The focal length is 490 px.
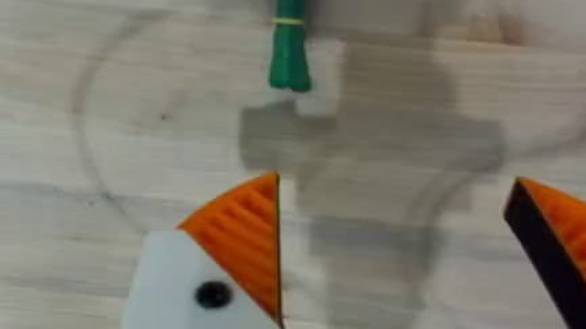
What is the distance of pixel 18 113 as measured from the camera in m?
0.37

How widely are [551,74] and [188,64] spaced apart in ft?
0.84

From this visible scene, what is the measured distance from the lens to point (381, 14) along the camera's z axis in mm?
347

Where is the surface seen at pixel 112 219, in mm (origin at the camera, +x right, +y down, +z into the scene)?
(-145, 44, 390)

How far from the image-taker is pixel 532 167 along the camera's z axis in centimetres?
36.5

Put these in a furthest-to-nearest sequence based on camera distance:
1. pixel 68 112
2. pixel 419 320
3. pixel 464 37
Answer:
pixel 419 320, pixel 68 112, pixel 464 37

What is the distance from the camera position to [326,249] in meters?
0.39

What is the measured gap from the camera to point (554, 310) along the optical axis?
39.0 centimetres

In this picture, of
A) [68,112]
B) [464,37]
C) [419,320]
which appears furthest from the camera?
[419,320]

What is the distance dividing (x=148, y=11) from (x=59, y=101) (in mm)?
98

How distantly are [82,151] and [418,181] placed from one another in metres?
0.26

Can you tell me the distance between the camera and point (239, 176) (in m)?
0.38

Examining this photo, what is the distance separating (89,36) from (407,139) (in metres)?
0.24

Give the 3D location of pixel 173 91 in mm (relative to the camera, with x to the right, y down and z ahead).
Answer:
(-89, -54, 365)

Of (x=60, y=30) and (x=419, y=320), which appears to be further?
(x=419, y=320)

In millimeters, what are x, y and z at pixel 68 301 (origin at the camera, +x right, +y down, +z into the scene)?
(-190, 116, 411)

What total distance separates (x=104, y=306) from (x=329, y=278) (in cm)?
19.2

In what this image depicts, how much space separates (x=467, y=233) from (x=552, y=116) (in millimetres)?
103

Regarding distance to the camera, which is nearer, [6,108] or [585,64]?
[585,64]

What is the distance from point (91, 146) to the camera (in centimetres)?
37.7

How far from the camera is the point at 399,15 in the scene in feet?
1.14

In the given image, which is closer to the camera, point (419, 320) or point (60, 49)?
point (60, 49)

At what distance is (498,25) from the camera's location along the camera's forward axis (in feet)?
1.13
